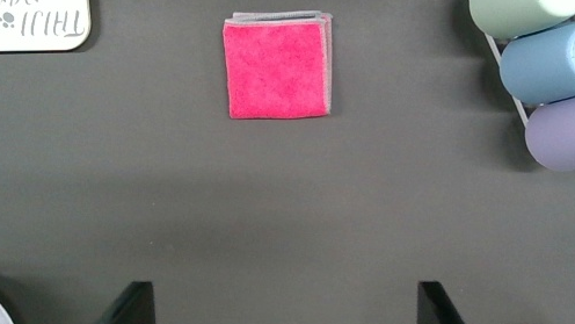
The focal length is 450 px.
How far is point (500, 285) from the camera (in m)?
0.572
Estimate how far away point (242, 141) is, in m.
0.554
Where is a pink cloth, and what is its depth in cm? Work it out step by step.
Position in the image: (278, 52)
Endpoints: (226, 65), (330, 65)
Size in the image = 330 − 226 = 104 px
Real size ≈ 12.2 cm
Depth = focal length × real size / size in the image = 450 × 12.2 / 104 = 52.8 cm
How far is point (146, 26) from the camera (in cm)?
53.7
